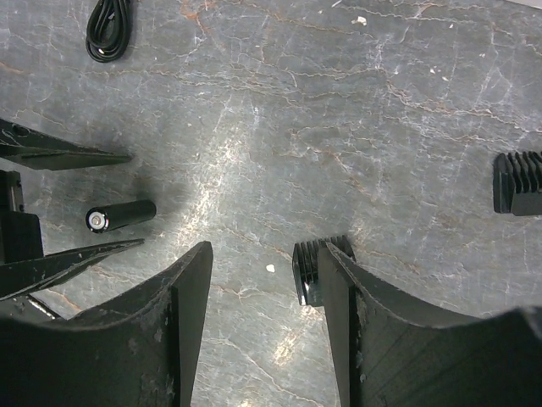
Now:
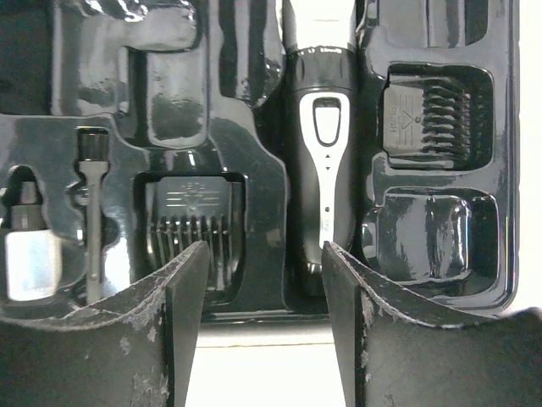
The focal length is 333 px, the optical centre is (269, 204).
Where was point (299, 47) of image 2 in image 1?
out of view
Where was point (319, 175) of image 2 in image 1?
out of view
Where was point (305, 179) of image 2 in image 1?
out of view
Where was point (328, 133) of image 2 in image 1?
out of view
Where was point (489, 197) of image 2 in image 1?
out of view
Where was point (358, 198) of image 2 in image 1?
out of view
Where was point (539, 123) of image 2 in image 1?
out of view
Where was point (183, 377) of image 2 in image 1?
on the gripper
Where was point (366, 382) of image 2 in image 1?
on the gripper
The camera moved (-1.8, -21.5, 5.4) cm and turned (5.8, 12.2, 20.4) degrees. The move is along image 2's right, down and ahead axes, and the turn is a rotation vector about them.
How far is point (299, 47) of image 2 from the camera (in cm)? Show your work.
In image 1: out of view, so can't triangulate
Depth by eye ≈ 16.5 cm
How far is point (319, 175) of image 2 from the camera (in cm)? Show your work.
In image 1: out of view, so can't triangulate
Depth by eye ≈ 16.3 cm
